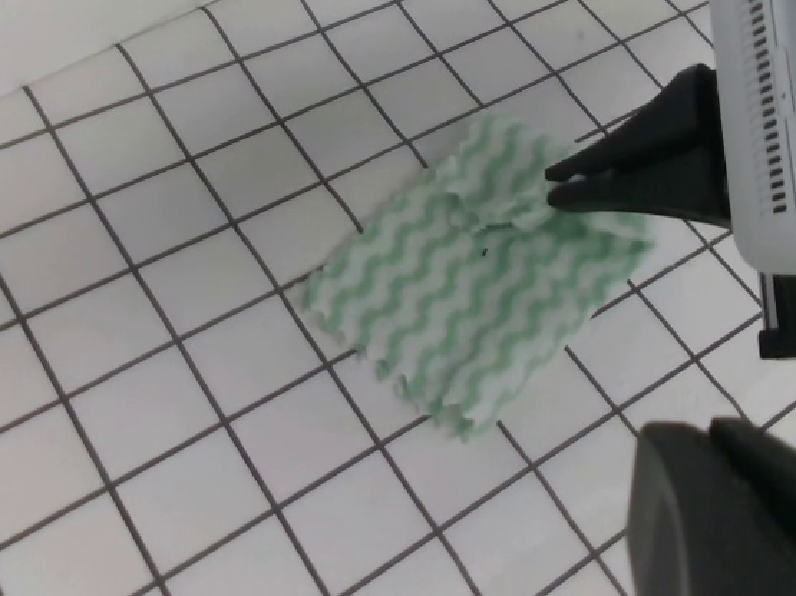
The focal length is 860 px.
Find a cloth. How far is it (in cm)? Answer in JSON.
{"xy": [468, 281], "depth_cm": 38.5}
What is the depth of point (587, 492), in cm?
34.9
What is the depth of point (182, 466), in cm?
33.3
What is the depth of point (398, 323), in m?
0.372
